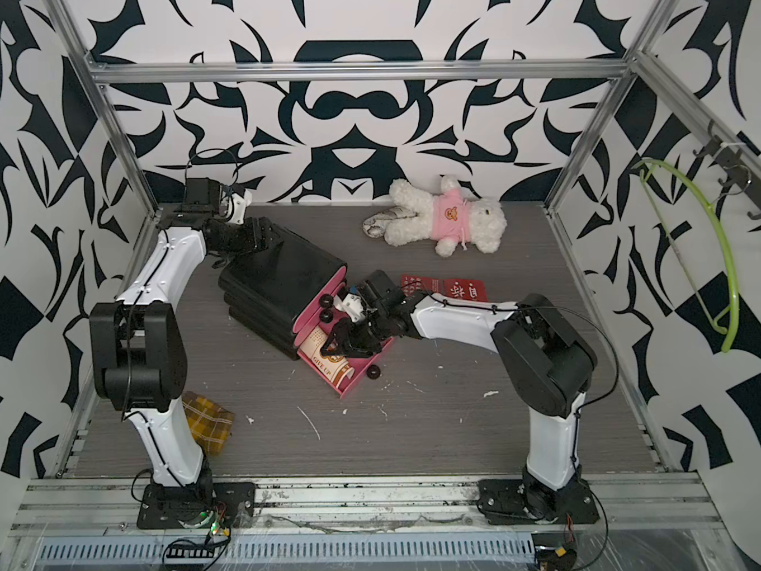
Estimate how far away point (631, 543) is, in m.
0.719
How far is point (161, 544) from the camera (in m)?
0.718
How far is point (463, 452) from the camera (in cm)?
81.8
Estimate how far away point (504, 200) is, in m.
1.268
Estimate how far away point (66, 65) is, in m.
0.896
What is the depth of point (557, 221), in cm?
126.4
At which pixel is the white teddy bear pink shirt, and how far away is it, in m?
(454, 217), 1.093 m
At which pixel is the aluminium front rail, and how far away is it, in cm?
(47, 505), 76.7 cm
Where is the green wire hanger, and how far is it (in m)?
(734, 322), 0.671 m
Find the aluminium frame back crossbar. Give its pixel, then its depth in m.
(186, 69), 0.947 m
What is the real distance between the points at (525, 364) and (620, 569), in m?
0.497
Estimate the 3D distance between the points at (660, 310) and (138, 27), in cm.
122.9
